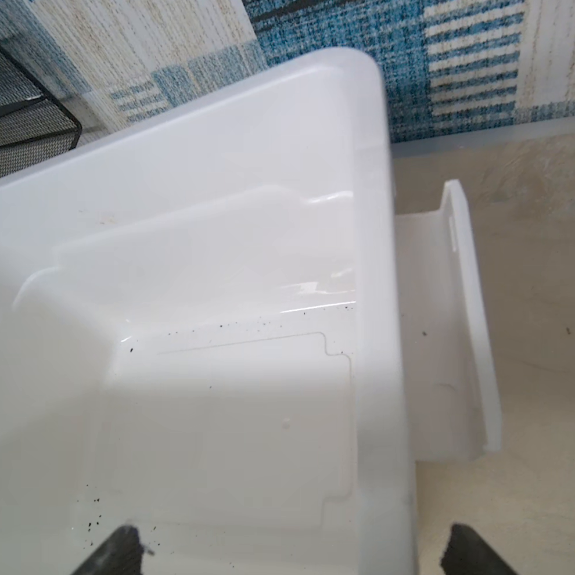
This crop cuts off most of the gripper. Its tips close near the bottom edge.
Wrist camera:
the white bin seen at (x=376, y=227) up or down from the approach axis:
up
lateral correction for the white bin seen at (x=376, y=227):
right
